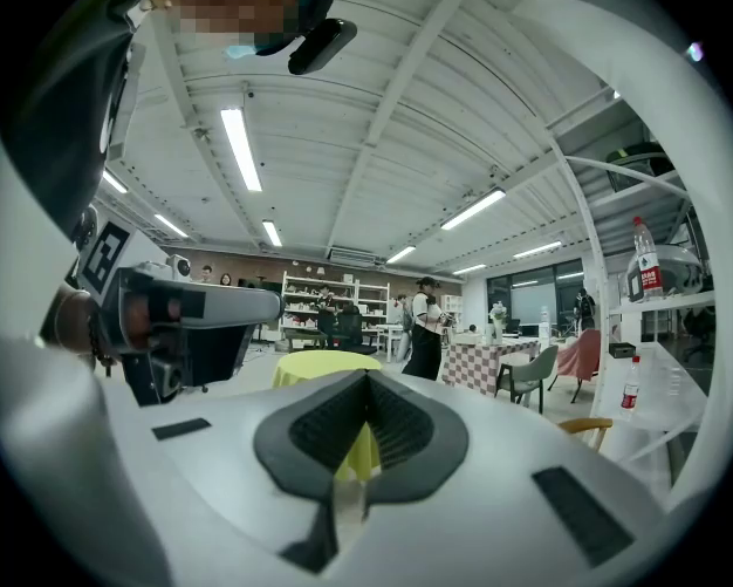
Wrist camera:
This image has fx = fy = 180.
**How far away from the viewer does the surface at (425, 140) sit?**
That's 153.1 cm.

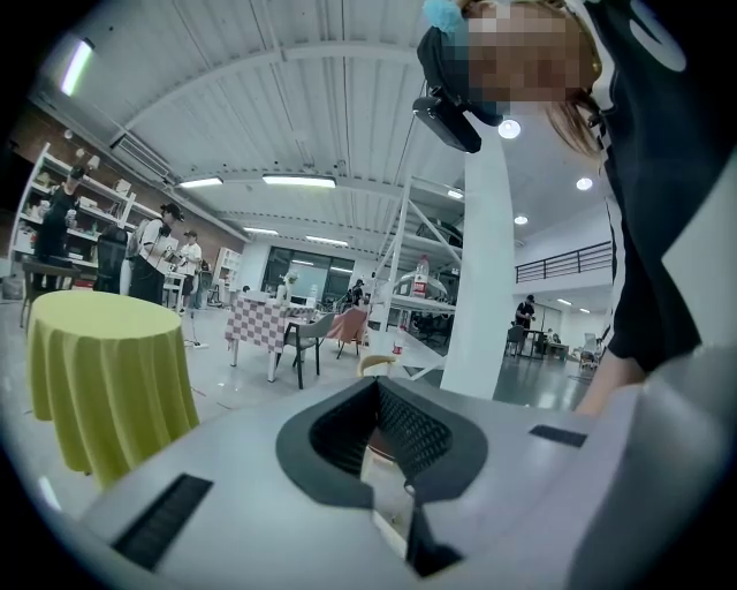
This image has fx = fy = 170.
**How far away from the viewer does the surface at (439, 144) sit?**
That's 162.3 cm.

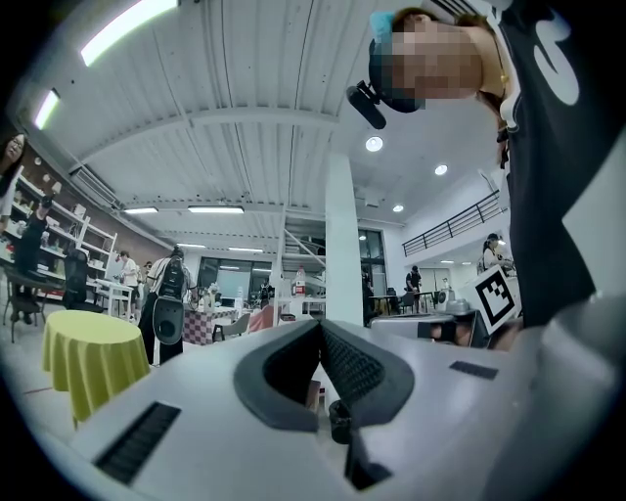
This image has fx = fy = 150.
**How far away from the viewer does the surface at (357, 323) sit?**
That's 107.7 cm.

